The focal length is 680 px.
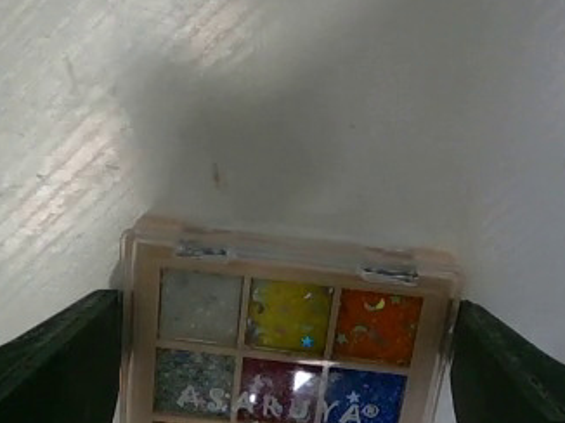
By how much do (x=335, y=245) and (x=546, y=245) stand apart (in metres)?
0.046

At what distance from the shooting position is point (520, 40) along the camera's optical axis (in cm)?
13.4

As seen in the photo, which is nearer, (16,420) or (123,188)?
(16,420)

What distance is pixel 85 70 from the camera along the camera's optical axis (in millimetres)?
139

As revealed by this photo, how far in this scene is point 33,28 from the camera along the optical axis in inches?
5.39

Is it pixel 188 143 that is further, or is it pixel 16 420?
pixel 188 143

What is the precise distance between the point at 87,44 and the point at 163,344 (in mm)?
62

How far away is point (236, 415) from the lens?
0.478 feet

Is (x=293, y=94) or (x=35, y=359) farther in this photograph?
(x=293, y=94)

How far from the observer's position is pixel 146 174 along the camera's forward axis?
0.474ft

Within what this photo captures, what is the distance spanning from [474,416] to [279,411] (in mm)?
43

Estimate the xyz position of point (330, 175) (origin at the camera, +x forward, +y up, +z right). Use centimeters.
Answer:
(14.3, 0.7, 1.0)

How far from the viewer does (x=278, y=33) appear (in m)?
0.135

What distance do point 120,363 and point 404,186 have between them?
0.071 metres

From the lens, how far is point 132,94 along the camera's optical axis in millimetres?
140

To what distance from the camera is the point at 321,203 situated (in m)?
0.145

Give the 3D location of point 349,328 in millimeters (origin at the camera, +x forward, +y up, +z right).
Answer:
(139, -24, 14)

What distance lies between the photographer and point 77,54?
5.43 inches

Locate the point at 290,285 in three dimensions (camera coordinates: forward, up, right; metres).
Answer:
(0.137, -0.015, 0.002)

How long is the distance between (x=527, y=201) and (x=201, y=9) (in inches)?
3.06

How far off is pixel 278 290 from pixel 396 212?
0.031 metres
